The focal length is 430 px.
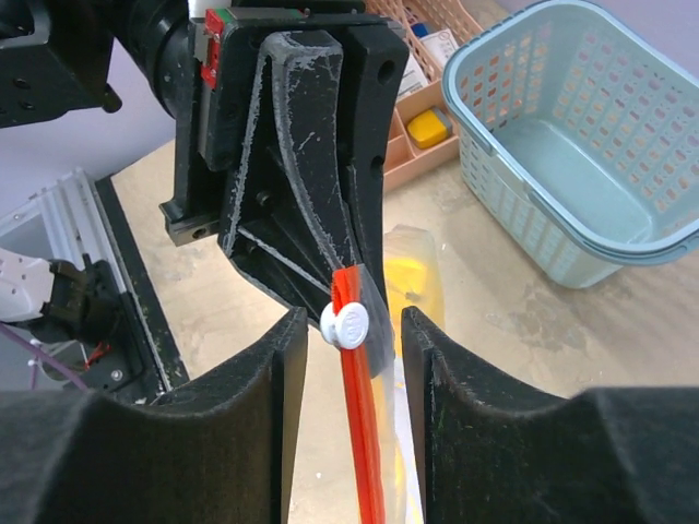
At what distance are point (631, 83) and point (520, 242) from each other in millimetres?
207

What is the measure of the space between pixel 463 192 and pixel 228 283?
35.2 cm

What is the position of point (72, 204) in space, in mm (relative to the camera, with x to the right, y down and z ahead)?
(-474, -105, 708)

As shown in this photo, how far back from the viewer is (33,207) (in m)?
0.71

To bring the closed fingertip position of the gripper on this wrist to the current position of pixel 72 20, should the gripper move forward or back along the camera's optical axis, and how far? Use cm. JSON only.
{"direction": "forward", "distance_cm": 2.4}

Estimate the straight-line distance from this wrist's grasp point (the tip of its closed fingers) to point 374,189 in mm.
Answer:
47

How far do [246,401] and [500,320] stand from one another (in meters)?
0.49

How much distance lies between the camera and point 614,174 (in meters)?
0.55

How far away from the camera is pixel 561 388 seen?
0.48 metres

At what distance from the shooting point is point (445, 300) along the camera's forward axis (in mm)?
543

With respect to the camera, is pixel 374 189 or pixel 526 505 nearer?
pixel 526 505

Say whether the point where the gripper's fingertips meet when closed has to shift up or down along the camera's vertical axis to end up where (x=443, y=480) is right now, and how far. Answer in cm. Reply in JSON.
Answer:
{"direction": "down", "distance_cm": 2.3}

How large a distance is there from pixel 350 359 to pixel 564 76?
21.01 inches

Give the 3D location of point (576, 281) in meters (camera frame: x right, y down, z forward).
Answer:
(0.248, 0.015, 0.483)

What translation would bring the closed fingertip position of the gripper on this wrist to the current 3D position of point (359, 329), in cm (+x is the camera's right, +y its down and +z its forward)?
(0.2, 0.6, 0.2)

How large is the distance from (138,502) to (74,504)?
1.0 centimetres

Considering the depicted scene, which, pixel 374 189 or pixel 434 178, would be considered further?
pixel 434 178

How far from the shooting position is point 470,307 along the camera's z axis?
1.752ft

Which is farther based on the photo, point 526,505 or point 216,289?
point 216,289

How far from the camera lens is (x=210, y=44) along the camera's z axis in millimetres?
117

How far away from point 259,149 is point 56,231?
2.340 feet

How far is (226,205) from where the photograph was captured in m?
0.17

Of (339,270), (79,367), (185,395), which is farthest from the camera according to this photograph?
(79,367)

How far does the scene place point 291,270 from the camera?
0.591 ft

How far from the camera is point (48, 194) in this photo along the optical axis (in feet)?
2.36

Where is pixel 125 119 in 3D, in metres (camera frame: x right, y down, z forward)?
(-0.378, -0.242, 0.692)

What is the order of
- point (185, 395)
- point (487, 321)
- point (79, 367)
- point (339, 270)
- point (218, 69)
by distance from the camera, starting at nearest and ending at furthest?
point (185, 395)
point (218, 69)
point (339, 270)
point (487, 321)
point (79, 367)
